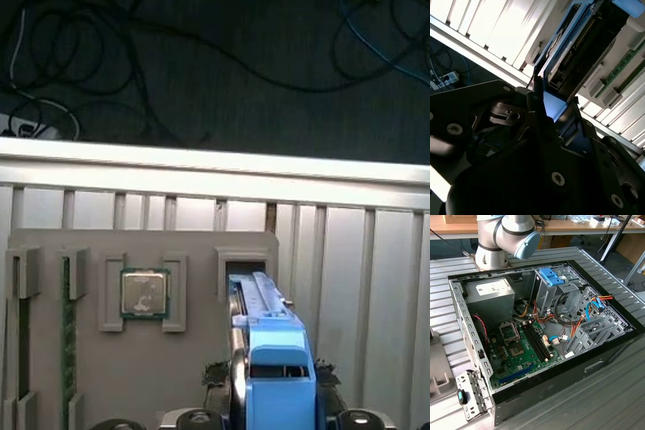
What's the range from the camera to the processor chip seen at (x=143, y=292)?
The depth at the processor chip seen at (x=143, y=292) is 0.344 m.
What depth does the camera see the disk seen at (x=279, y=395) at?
The distance from the camera to the disk seen at (x=279, y=395) is 0.132 m.
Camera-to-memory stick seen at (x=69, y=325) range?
The distance from the camera to the memory stick seen at (x=69, y=325) is 0.341 m.
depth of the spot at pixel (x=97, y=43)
The distance between the lens and the spot at pixel (x=97, y=43) is 1.198 m.
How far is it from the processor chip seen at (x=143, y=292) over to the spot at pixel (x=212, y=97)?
In the real scene, the processor chip seen at (x=143, y=292) and the spot at pixel (x=212, y=97) are separated by 0.921 m, point to point.
